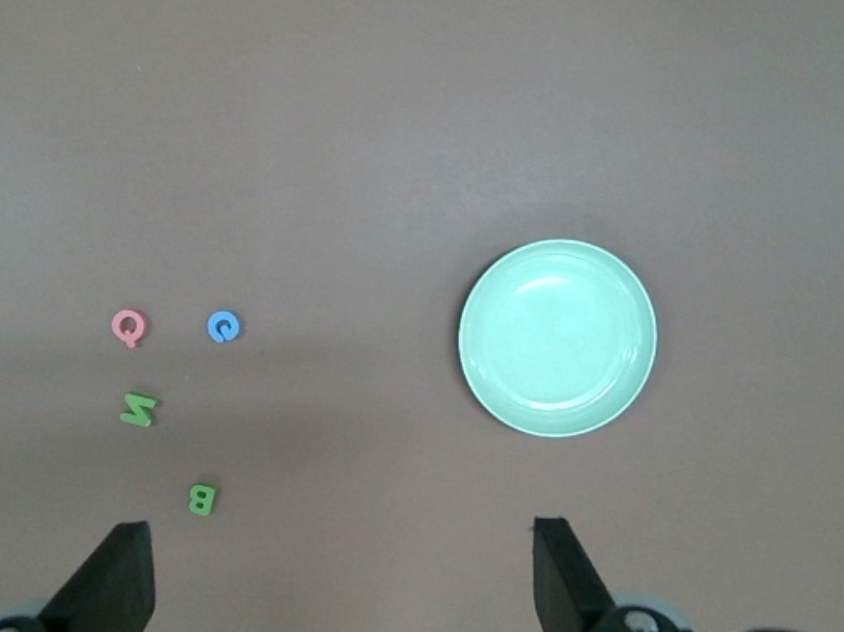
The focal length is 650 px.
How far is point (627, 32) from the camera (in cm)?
63.9
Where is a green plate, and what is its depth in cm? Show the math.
Position in the image: (557, 322)
Edge pixels: (459, 338), (656, 338)
Size in the image = 656 - 459 = 197 px
Physical size ≈ 19.7 cm
Distance = focal length · physical size / size in the image = 650 · 19.7 / 197 = 65.0 cm
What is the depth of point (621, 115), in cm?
64.5
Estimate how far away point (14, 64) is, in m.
0.641
